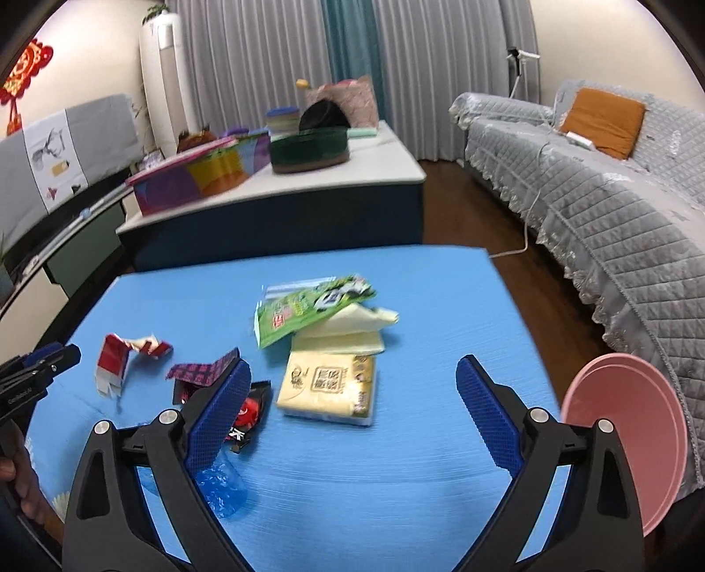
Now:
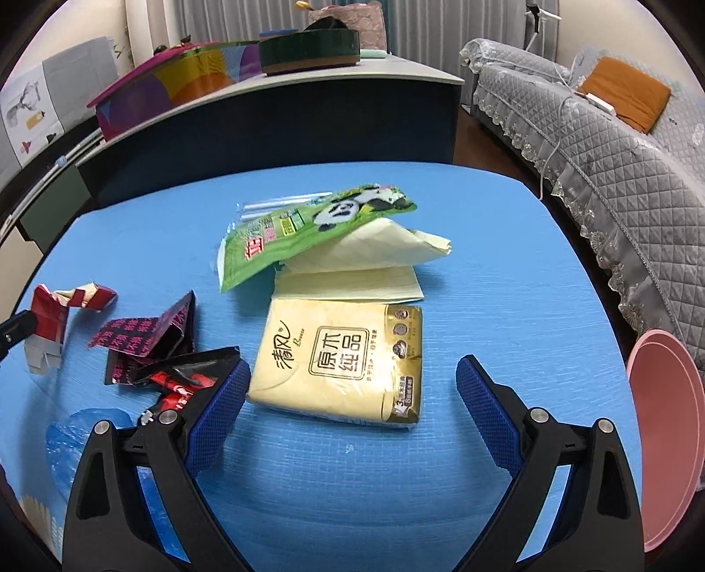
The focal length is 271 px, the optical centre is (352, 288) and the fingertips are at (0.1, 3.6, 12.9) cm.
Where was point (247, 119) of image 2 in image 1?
[264, 218]
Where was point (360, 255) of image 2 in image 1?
[341, 326]
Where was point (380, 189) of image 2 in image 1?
[356, 281]
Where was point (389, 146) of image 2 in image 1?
[372, 236]
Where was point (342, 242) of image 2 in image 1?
[330, 319]
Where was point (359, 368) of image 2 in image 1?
[337, 387]
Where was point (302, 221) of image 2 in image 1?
[307, 304]
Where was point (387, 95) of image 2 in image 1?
[368, 198]
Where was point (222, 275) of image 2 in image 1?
[259, 338]
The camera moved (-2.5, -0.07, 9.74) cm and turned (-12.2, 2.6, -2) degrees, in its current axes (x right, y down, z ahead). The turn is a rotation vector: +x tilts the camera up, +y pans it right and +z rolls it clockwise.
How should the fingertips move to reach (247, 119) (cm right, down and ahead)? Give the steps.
In image 1: (264, 218)
Lens distortion: too large to triangulate
Depth by eye ≈ 23.3 cm
Right of the camera ≈ -11.2 cm
Down from the camera ≈ -18.1 cm
From the fingertips = (right, down, depth) − fingertips = (-11.2, -18.1, 23.3) − (0.1, 3.6, 12.9) = (-11.3, -21.7, 10.4) cm
Between the fingers? no
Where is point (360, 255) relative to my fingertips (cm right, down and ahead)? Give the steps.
In image 1: (341, 326)
Lens distortion: small
Corrected for the turn = (341, 326) rotated by (12.2, -2.6, 2) degrees = (328, 267)
Disparity in x = 328 − 360 = -32 px
Pixels from centre = 328 − 352 = -24 px
Depth = (focal length × move right − pixels from centre × move ahead) ÷ disparity = (271 × (-2.5) − (-24) × 9.74) ÷ (-32) = (-677.5 − (-233.76)) ÷ (-32) = -443.74 ÷ (-32) = 13.9 cm
Right of the camera = (x − centre x) × depth ÷ focal length = (360 − 352) × 13.9 ÷ 271 = 0.4 cm
Down from the camera = (y − centre y) × depth ÷ focal length = (255 − 288) × 13.9 ÷ 271 = -1.7 cm
From the fingertips = (right, down, depth) − fingertips = (0.4, -1.7, 13.9) − (0.1, 3.6, 12.9) = (0.3, -5.3, 1.0) cm
Between the fingers? no
